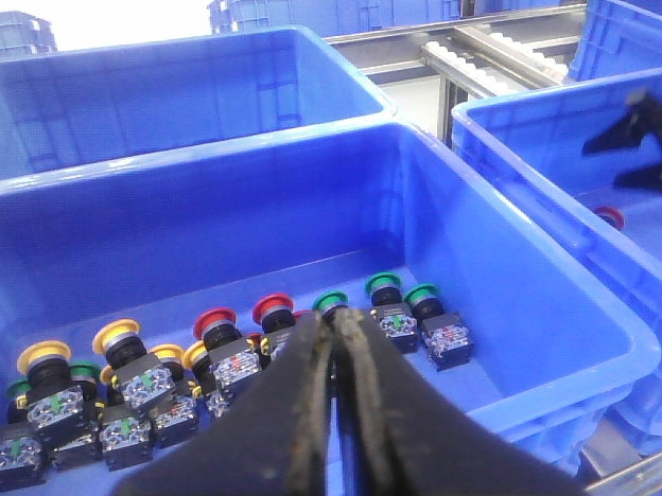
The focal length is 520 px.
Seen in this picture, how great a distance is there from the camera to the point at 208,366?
449 millimetres

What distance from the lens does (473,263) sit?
445 mm

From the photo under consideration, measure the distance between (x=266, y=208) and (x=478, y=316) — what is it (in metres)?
0.22

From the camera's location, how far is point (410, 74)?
1.20m

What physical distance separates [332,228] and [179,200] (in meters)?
0.17

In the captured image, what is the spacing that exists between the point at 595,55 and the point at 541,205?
0.64 m

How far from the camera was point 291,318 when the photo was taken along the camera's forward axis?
45.8 centimetres

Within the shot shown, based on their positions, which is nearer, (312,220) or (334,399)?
(334,399)

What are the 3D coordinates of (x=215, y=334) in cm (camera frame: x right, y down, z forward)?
(-9.6, 7.2, 44.0)

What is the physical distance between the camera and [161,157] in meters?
0.46

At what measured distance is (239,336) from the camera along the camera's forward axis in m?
0.44

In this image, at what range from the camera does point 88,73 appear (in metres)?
0.68

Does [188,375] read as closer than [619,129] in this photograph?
Yes

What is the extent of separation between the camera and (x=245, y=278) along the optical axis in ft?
1.84

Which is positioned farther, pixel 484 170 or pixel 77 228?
pixel 484 170

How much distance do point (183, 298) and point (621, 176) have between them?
1.839 feet

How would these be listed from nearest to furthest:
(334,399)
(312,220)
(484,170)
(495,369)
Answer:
(334,399), (495,369), (484,170), (312,220)

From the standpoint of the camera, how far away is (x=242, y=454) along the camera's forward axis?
6.5 cm

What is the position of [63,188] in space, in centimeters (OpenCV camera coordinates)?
(-21.9, -4.9, 42.8)

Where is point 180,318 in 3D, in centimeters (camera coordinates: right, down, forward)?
(-14.9, 7.0, 52.1)

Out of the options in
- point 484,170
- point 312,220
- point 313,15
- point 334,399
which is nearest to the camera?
point 334,399

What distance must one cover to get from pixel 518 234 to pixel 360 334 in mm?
302

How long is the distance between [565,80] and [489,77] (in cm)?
15.1
